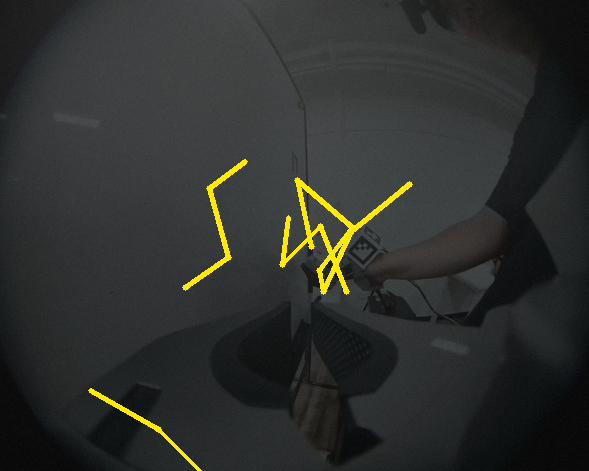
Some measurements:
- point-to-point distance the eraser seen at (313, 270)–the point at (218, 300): 0.29 m
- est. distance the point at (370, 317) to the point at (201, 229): 0.17 m
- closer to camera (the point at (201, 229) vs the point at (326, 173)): the point at (201, 229)
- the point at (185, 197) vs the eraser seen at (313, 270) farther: the eraser seen at (313, 270)
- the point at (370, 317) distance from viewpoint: 0.08 m
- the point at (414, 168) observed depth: 1.09 m
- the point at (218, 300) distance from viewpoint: 0.14 m
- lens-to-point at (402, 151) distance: 1.11 m
